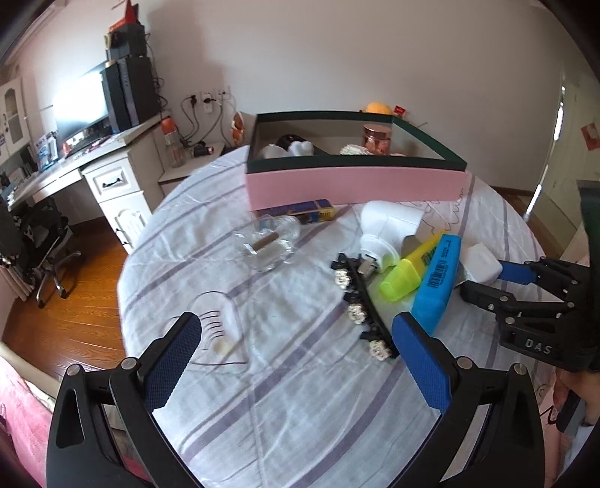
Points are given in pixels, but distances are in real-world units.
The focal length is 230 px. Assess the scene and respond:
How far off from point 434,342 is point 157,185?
1191 millimetres

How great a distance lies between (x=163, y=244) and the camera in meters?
0.212

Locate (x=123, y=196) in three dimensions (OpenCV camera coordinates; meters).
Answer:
(-0.768, -0.228, 0.814)

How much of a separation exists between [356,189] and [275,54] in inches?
46.94

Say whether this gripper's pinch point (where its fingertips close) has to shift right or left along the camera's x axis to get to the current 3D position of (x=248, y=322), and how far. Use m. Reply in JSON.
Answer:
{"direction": "left", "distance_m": 0.032}

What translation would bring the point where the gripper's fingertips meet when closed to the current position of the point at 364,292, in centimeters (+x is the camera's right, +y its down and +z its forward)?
(5.0, -0.2, 2.6)

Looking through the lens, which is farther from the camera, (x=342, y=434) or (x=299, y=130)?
(x=299, y=130)

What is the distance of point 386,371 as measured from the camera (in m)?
0.122

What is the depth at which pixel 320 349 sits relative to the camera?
0.137m

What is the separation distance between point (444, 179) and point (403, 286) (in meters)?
0.178

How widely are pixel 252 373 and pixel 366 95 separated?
4.816 feet

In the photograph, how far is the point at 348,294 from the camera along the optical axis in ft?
0.511

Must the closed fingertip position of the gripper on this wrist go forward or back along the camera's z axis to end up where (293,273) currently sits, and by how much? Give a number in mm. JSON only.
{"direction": "forward", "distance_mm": 53}

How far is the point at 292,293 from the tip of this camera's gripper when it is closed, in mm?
40

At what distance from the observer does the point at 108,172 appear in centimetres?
71.2

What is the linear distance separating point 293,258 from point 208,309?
0.083 metres

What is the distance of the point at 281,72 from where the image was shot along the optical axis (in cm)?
99.7

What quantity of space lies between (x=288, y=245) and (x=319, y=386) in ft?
0.403

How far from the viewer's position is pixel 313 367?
128 mm

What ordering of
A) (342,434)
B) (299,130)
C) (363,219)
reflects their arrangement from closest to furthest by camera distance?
1. (342,434)
2. (363,219)
3. (299,130)

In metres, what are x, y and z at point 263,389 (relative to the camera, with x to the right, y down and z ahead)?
(-0.018, 0.085, 0.119)

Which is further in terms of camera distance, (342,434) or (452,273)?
(452,273)

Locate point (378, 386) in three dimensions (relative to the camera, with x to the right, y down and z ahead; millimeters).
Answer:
(51, 85, 116)

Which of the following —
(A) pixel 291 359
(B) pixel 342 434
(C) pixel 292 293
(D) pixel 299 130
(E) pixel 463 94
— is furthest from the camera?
(E) pixel 463 94

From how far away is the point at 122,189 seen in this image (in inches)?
31.02

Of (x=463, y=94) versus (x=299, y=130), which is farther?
(x=463, y=94)

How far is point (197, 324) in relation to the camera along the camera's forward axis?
0.100m
